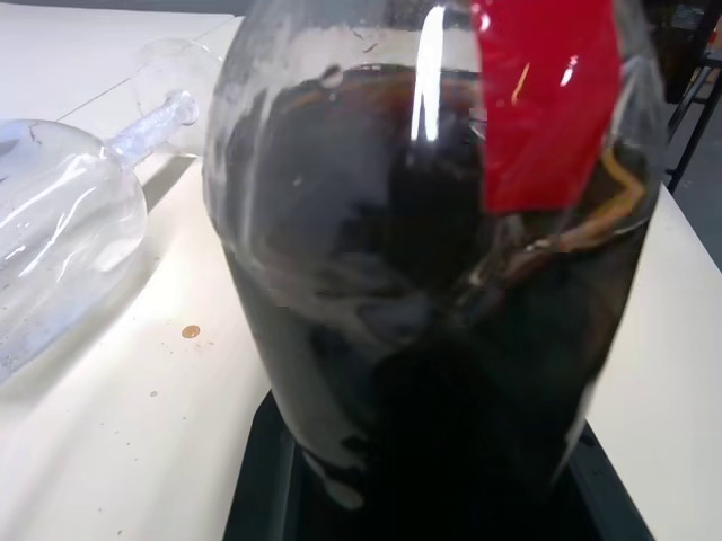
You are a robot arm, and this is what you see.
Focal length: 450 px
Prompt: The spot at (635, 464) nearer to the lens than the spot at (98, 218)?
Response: yes

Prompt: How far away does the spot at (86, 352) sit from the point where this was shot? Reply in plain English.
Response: The spot at (86, 352) lies at roughly 0.158 m from the camera.

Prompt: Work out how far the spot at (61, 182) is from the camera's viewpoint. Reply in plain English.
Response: Measured from the camera, the spot at (61, 182) is 0.160 m away.

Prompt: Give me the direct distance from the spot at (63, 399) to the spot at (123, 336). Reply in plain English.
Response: Between the spot at (63, 399) and the spot at (123, 336), the distance is 0.028 m.

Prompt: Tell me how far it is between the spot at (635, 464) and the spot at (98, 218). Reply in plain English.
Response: As the crow flies, the spot at (635, 464) to the spot at (98, 218) is 0.202 m.

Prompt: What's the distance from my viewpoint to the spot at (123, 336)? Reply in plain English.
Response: The camera sees the spot at (123, 336) at a depth of 0.164 m.

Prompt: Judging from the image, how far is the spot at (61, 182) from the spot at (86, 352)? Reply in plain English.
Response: A string stretched from the spot at (61, 182) to the spot at (86, 352) would measure 0.063 m.

